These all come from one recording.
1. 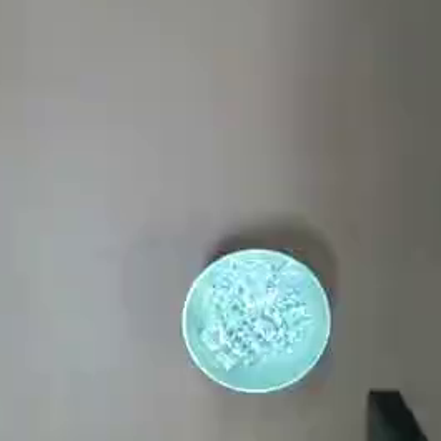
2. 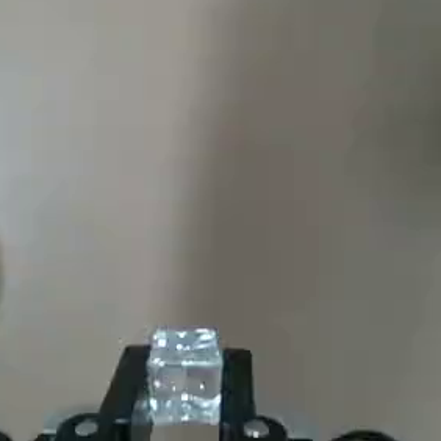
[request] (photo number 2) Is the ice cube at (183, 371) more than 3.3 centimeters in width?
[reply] no
